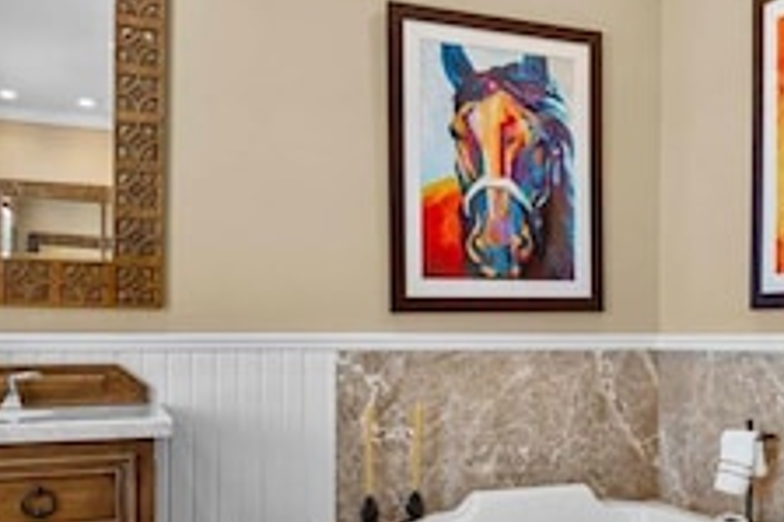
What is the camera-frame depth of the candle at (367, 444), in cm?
304.5
